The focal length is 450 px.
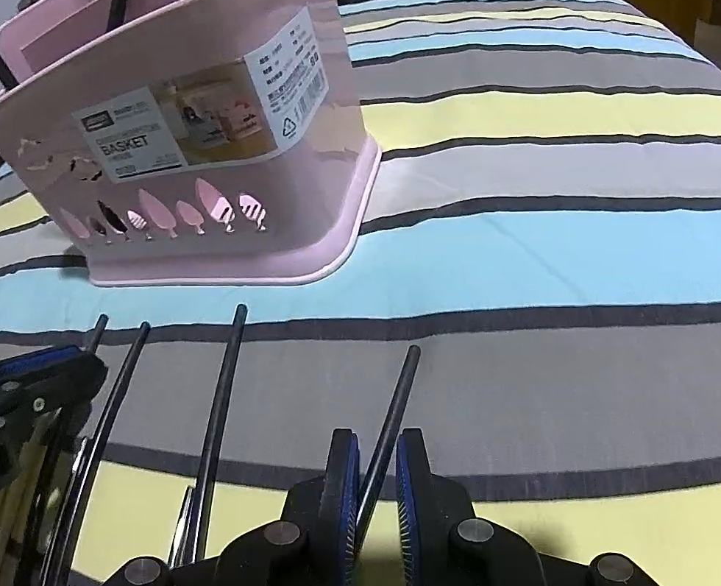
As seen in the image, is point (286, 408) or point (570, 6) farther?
point (570, 6)

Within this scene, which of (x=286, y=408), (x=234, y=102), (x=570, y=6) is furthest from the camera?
(x=570, y=6)

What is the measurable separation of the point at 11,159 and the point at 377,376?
179mm

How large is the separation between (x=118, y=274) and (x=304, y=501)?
16.1 cm

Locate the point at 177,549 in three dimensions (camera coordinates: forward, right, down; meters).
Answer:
(0.115, -0.057, 0.078)

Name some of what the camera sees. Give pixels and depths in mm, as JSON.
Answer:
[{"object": "striped tablecloth", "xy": [597, 248], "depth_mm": 143}]

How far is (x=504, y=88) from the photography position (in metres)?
0.225

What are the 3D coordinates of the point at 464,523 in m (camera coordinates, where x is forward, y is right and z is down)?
(0.075, 0.019, 0.043)

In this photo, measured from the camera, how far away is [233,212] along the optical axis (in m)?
0.154

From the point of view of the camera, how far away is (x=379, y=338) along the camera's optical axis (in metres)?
0.145

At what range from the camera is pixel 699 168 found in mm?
154

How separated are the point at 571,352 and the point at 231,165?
11.9 cm

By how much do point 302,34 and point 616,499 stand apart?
0.546 ft

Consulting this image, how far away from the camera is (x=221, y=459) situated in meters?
0.132

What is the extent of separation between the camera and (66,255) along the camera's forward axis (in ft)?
0.751

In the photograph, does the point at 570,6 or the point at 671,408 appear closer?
the point at 671,408

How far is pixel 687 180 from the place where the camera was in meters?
0.151

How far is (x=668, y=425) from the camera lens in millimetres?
101
